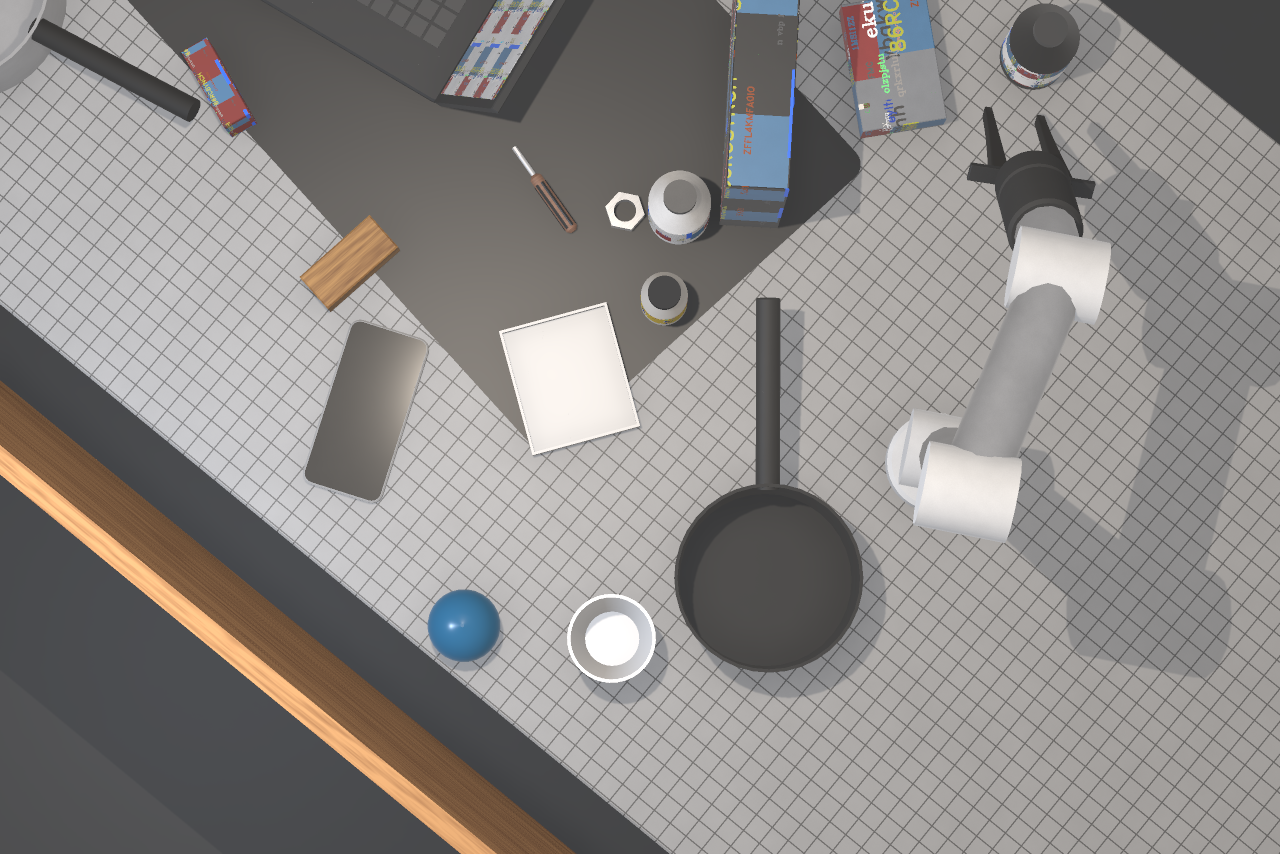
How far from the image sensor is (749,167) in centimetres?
315.7

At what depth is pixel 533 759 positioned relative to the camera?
4104 mm

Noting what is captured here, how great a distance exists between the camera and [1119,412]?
3.432m

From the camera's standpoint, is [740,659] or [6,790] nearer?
[740,659]

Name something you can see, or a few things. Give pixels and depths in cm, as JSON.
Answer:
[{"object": "bottle", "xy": [1039, 46], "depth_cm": 331.5}]

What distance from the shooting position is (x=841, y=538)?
11.196 feet

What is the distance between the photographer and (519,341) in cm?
343.3

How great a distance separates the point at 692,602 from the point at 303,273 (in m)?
0.469

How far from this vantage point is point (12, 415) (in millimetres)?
3758

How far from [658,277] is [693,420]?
16.1 centimetres

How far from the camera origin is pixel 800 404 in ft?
11.261

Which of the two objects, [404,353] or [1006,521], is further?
[404,353]

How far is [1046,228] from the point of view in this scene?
3.055 m

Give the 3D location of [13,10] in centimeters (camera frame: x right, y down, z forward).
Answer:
(-58.4, -38.8, 345.2)

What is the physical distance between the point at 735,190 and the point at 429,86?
39.3cm

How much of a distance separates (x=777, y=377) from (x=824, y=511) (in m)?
0.139

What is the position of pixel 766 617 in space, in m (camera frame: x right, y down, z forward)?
(0.117, 0.176, 3.416)
